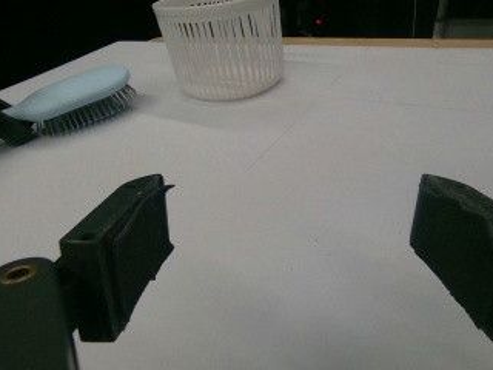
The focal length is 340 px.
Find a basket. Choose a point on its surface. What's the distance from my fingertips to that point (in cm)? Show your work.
Where the fingertips would meet: at (289, 204), depth ≈ 11.2 cm
Basket: at (221, 34), depth ≈ 30.5 cm
Forward = object depth - fingertip depth = 30.5 - 11.2 = 19.3 cm
Right of the fingertips ≈ -4.7 cm
Down from the fingertips ≈ -14.4 cm
Total distance = √(forward² + right² + down²) = √(19.3² + (-4.7)² + (-14.4)²) = 24.5 cm
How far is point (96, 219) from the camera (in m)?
0.07
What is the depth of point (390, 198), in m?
0.20
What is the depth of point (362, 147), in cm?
25.2
